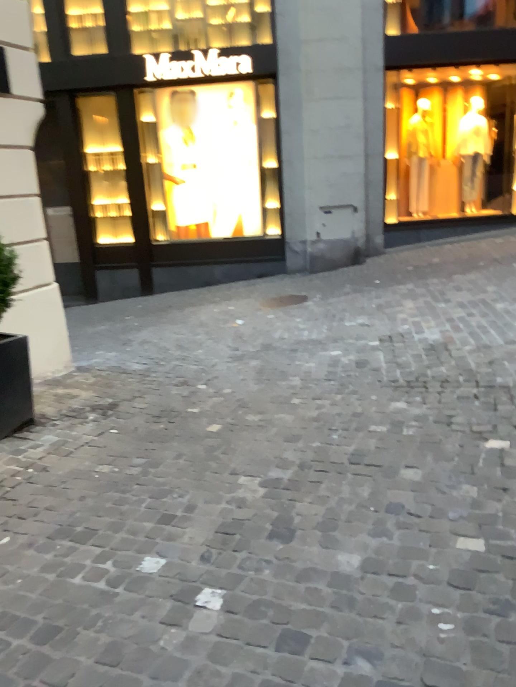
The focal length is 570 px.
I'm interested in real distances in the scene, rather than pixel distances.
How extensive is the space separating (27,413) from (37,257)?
1044 mm

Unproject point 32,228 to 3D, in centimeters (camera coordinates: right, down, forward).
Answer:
(-180, -87, 455)

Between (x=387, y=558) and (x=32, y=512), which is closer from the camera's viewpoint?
(x=387, y=558)

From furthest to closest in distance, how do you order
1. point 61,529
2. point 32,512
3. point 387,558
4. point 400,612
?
1. point 32,512
2. point 61,529
3. point 387,558
4. point 400,612

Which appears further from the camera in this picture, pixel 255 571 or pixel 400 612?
pixel 255 571

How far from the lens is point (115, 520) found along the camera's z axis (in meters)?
2.44

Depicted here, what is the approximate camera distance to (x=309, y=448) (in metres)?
3.01

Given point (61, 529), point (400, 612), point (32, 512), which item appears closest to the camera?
point (400, 612)

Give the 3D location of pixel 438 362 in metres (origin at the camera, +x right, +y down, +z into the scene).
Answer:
(1.38, 0.20, 4.33)

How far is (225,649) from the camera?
1.62 m

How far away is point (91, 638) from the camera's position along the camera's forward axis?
1751mm

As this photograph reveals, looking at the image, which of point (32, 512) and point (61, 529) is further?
point (32, 512)

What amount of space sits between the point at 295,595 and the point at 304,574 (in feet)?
0.38

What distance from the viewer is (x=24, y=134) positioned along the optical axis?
4422 mm

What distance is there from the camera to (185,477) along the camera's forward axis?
2.82 m

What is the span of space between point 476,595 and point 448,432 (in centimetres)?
136

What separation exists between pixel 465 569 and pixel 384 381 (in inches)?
85.3

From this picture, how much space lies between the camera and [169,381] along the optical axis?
455 centimetres

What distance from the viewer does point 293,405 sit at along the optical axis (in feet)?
12.2

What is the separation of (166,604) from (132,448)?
4.93ft

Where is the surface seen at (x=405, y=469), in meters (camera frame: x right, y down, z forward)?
(0.69, 0.62, 2.63)

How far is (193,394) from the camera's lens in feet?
13.7

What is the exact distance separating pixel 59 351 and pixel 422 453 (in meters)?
2.92
